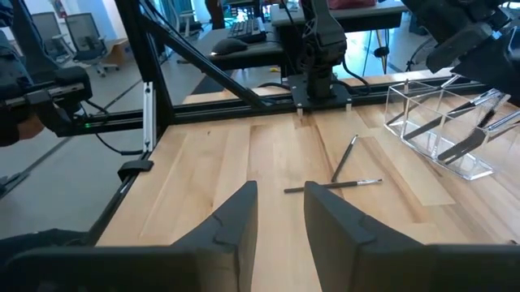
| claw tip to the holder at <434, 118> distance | 39.9 cm |
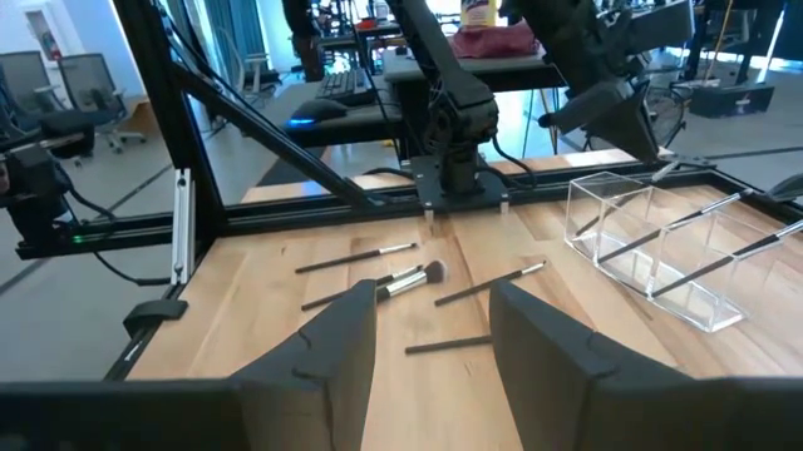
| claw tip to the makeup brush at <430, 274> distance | 33.9 cm |
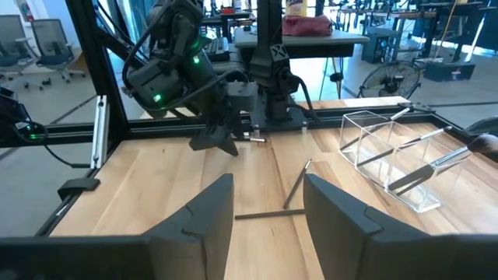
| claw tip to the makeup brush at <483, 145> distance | 32.6 cm |
